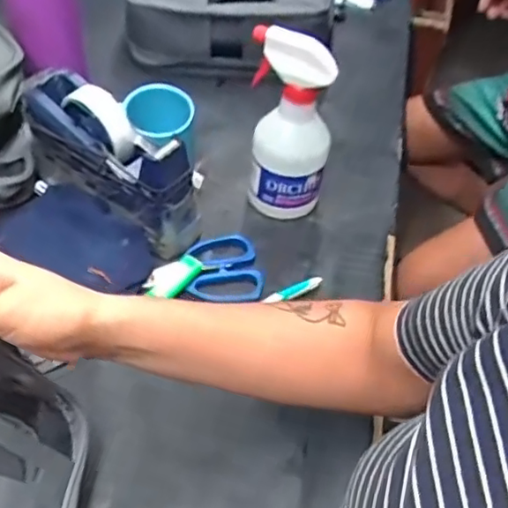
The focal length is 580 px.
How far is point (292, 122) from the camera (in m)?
0.545
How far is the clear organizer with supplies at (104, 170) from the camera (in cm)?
59.0
